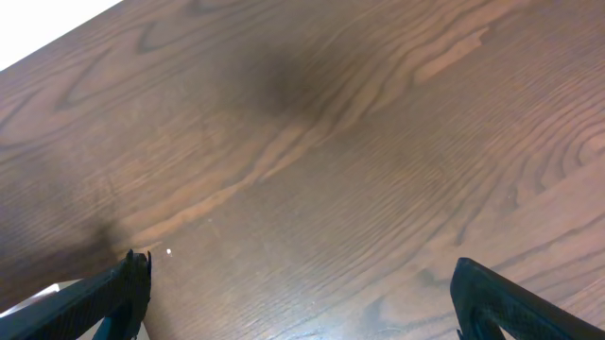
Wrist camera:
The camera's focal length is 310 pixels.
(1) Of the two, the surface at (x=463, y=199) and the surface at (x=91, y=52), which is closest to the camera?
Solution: surface at (x=463, y=199)
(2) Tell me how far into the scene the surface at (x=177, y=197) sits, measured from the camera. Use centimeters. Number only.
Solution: 37.6
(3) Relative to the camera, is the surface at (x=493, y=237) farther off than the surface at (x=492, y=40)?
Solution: No.
